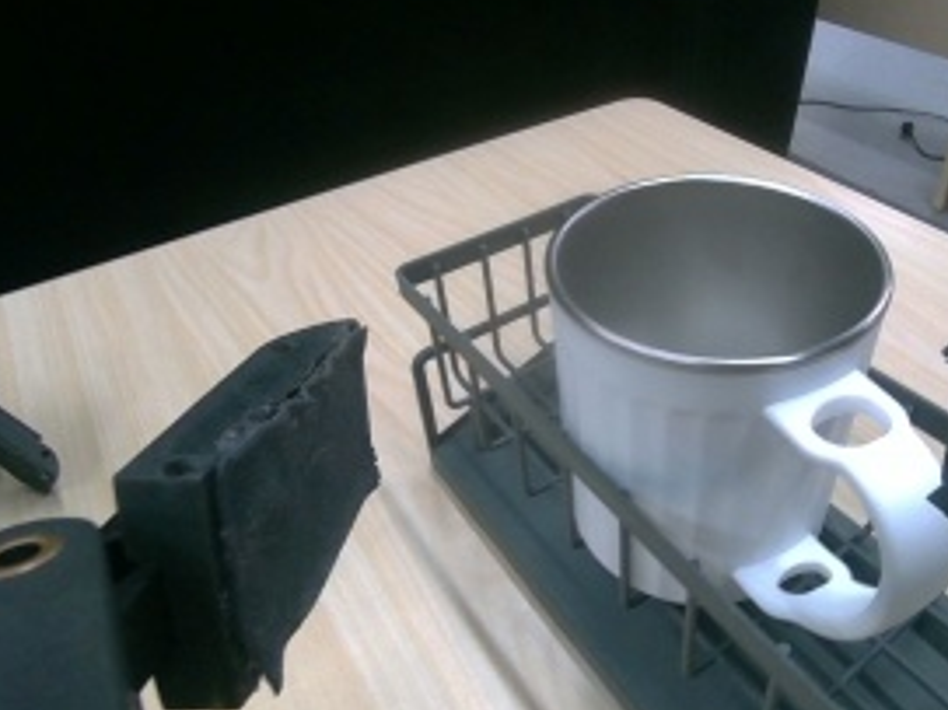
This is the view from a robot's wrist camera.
Along its longest axis, the steel-lined white mug measures 12.6 cm.
The steel-lined white mug measures 7.3 cm across.
From where the picture was taken, the steel-lined white mug is about 23.9 cm away.
